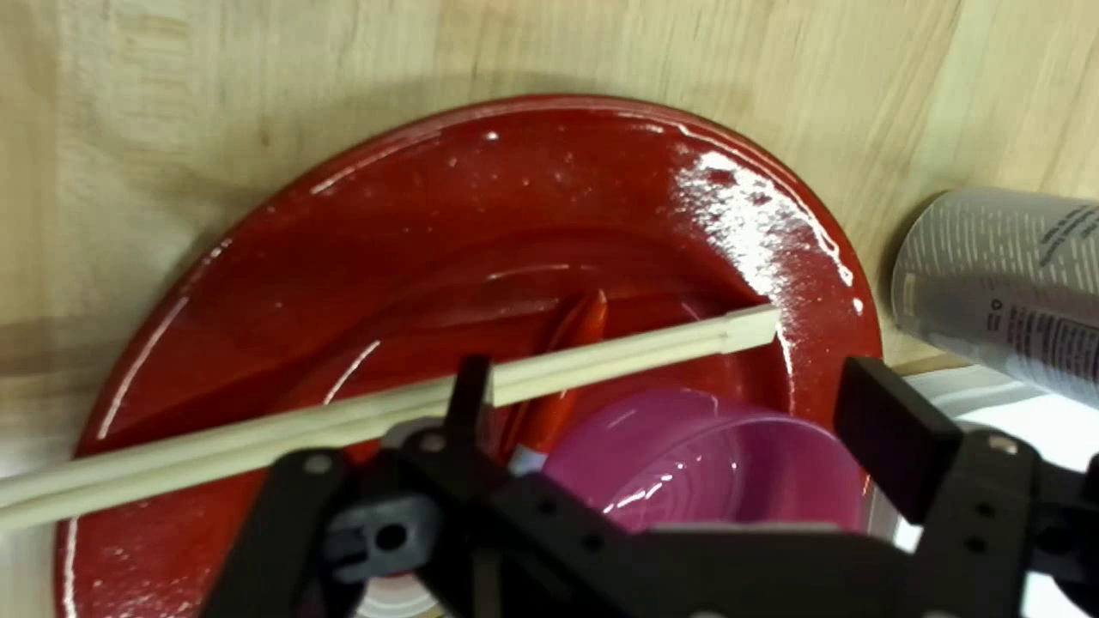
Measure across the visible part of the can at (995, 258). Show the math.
Actual span ≈ 6.5 cm
Edges: (995, 190), (995, 368)
Span in the image = 368 - 190 = 178 px
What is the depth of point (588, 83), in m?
0.18
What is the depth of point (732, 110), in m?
0.20
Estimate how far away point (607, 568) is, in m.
0.08
